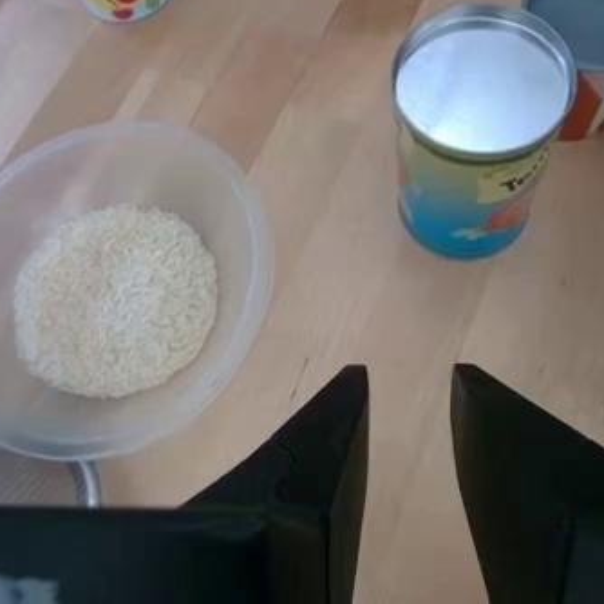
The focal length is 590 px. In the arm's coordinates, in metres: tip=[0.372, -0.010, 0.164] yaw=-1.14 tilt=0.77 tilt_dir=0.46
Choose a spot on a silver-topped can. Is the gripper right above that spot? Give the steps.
Silver-topped can: pixel (485, 69)
Going straight down, the gripper lands at: (390, 480)
Offset right in the image ≈ 0.038 m
Offset up in the image ≈ 0.137 m
Image right, in the arm's axes = (cos(yaw), sin(yaw)) = (cos(-1.14), sin(-1.14)) = (0.418, -0.909)
Image up, in the arm's axes = (-sin(yaw), cos(yaw)) = (0.909, 0.418)
Move = offset right × image right + offset up × image up = 0.038 × (0.418, -0.909) + 0.137 × (0.909, 0.418) = (0.140, 0.023) m
Target = tip + move = (0.372, -0.010) + (0.140, 0.023) = (0.512, 0.013) m
Length of the move = √(0.140² + 0.023²) = 0.142 m
Lined up (within 0.02 m)? 0.142 ≥ 0.02, so no
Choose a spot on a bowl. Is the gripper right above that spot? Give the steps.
Bowl: pixel (140, 163)
Going straight down, the gripper lands at: (390, 480)
Offset right in the image ≈ -0.122 m
Offset up in the image ≈ 0.149 m
Image right, in the arm's axes = (cos(yaw), sin(yaw)) = (cos(-1.14), sin(-1.14)) = (0.418, -0.909)
Image up, in the arm's axes = (-sin(yaw), cos(yaw)) = (0.909, 0.418)
Move = offset right × image right + offset up × image up = -0.122 × (0.418, -0.909) + 0.149 × (0.909, 0.418) = (0.084, 0.173) m
Target = tip + move = (0.372, -0.010) + (0.084, 0.173) = (0.456, 0.163) m
Length of the move = √(0.084² + 0.173²) = 0.192 m
Lined up (within 0.02 m)? 0.192 ≥ 0.02, so no
